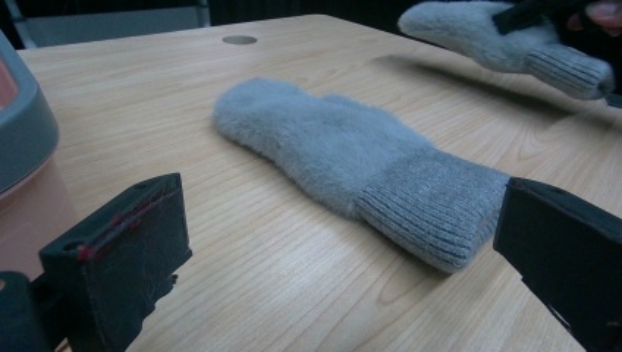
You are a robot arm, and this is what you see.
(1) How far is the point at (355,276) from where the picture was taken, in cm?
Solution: I'd say 15.6 cm.
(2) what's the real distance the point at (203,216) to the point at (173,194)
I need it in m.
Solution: approx 0.104 m
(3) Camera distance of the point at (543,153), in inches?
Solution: I'd say 10.4 in.
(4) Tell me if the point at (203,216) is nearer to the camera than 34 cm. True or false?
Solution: true
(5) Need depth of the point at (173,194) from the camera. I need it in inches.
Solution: The point at (173,194) sits about 3.2 in away.
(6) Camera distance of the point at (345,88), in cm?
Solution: That's 34.4 cm.
